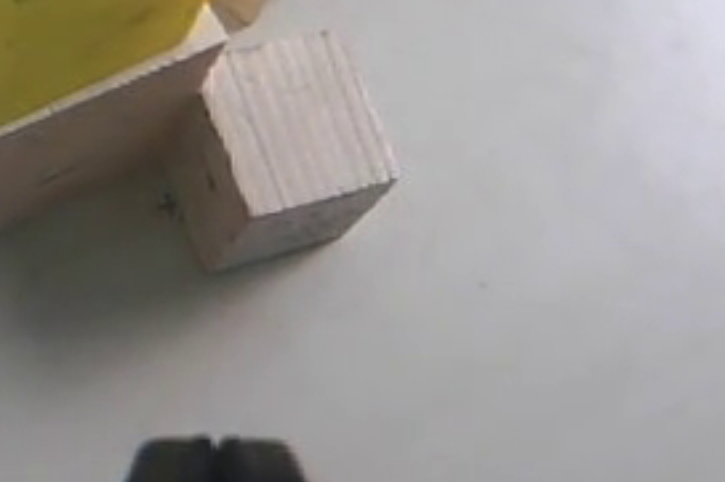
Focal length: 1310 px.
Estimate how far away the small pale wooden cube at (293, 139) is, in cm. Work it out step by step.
True size ≈ 6.4 cm
Edges: (170, 181), (375, 112)
Size in pixels = √((375 - 170)² + (181 - 112)²) = 216 px
Distance = focal length × true size / size in pixels = 1310 × 6.4 / 216 = 38.8 cm
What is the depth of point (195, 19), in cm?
32.5
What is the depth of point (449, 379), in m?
0.41
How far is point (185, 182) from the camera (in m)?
0.39
